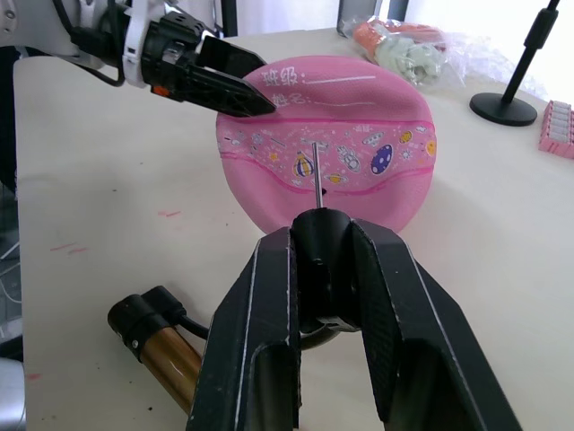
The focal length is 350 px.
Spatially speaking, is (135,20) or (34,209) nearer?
(135,20)

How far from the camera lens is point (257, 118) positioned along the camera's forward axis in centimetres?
28.1

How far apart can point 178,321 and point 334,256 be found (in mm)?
194

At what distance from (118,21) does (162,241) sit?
0.177 m

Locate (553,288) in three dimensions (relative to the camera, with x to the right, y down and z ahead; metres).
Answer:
(0.226, 0.065, 0.294)

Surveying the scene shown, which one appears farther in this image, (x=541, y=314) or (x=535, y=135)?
(x=535, y=135)

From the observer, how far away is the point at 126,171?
1.271 ft

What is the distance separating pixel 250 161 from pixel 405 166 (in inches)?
4.61

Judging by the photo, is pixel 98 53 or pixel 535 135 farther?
pixel 535 135

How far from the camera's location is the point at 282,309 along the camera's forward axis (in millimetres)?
63

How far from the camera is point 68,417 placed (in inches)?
8.11

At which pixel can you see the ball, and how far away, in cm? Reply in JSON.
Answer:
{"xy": [346, 144], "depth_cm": 27.2}

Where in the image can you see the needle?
(317, 179)

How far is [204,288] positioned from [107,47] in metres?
0.197

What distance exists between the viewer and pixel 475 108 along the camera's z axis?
1.753 ft

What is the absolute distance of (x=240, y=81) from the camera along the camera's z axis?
0.260 meters

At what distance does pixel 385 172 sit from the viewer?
258 millimetres

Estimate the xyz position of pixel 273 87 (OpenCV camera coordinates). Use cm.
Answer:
(-1.0, -9.5, 26.8)

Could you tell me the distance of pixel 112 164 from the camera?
39.5 centimetres
